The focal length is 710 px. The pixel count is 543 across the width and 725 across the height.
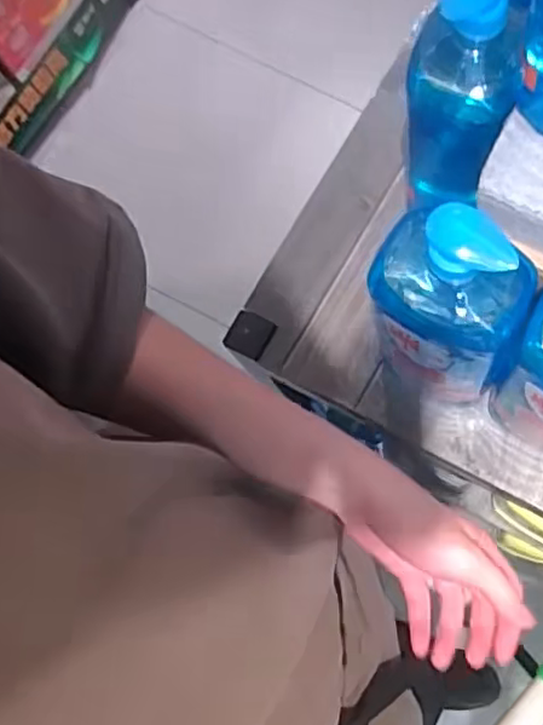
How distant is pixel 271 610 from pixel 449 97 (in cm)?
38.1

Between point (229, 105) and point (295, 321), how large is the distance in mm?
1363

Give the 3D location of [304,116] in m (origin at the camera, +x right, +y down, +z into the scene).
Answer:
(0.107, -0.607, 1.826)

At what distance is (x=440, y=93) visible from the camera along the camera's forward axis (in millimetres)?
522

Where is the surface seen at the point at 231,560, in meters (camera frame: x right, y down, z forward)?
(-0.016, 0.106, 0.384)

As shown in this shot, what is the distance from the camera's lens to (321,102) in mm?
1785

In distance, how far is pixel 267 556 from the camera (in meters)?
0.41

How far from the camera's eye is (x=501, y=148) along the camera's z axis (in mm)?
486

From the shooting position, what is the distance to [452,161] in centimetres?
58.6

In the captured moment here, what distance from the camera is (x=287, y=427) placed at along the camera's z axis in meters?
0.42

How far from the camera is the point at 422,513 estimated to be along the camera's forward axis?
39.5cm

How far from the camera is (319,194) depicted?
0.72 metres

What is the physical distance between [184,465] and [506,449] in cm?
34.6

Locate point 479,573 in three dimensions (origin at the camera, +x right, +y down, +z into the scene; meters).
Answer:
(0.120, 0.120, 0.381)

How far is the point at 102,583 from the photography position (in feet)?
0.95
